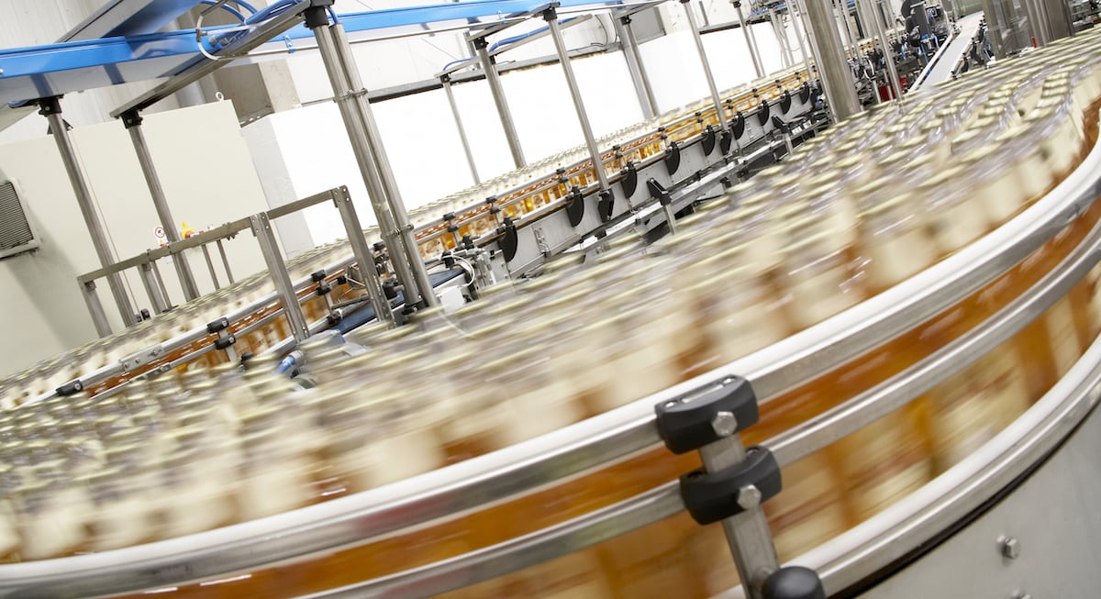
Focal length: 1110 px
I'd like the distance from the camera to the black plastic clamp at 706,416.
76 centimetres
